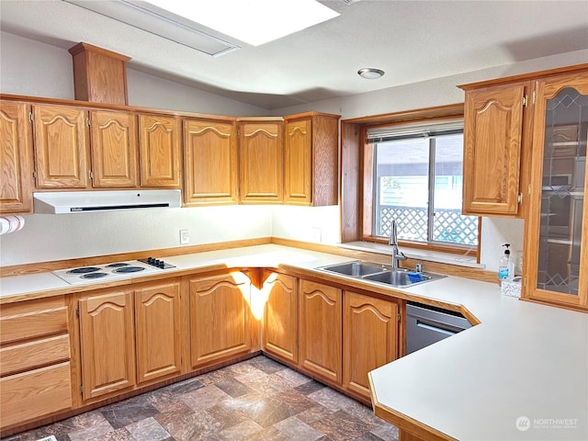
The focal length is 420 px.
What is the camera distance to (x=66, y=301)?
2.62 m

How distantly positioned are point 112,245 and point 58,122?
40.8 inches

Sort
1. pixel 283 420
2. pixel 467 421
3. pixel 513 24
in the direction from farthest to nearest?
pixel 283 420 > pixel 513 24 > pixel 467 421

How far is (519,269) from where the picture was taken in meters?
2.58

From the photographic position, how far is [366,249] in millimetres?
3408

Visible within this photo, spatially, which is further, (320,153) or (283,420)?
(320,153)

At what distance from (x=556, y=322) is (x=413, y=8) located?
164 centimetres

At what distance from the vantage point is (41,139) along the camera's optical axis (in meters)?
2.69

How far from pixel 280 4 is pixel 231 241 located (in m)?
2.44

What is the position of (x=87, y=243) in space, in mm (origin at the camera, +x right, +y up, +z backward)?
(-1584, -180, -3207)

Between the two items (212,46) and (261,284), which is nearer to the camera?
(212,46)

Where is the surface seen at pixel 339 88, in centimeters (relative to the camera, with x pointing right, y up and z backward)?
(37, 107, -338)

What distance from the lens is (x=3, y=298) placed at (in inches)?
93.0

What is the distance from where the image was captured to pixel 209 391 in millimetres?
3076

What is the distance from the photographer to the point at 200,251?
387cm

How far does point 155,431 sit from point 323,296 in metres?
1.38

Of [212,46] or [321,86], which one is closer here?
[212,46]

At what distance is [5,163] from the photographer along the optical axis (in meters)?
2.57

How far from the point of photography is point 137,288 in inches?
115

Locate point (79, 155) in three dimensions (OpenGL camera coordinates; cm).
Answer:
(-146, 44, -284)

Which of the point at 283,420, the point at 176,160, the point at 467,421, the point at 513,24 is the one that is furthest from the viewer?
the point at 176,160

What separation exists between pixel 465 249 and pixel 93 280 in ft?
8.48

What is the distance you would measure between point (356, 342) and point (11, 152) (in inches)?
99.0
